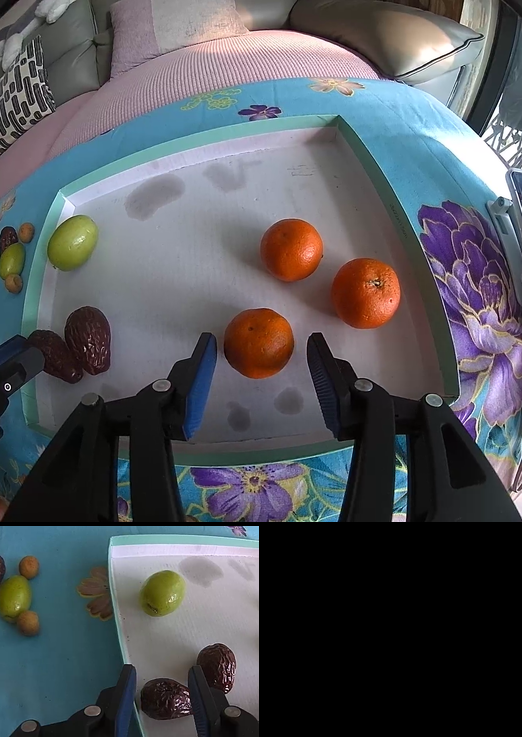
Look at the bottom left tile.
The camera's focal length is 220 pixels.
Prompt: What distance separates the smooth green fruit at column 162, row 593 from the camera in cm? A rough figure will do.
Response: 18 centimeters

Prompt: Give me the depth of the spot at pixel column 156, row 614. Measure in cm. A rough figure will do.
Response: 19 centimeters

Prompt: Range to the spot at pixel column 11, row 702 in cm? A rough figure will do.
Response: 16 centimeters

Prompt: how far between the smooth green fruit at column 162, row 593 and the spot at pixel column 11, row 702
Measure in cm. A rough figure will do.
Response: 17 centimeters

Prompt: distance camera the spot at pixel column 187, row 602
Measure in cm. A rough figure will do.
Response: 22 centimeters

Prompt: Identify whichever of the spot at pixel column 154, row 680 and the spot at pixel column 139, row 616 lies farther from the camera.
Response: The spot at pixel column 139, row 616

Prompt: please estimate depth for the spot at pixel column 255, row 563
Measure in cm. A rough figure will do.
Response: 27 centimeters

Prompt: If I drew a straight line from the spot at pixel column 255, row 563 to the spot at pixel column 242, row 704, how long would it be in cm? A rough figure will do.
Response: 22 centimeters

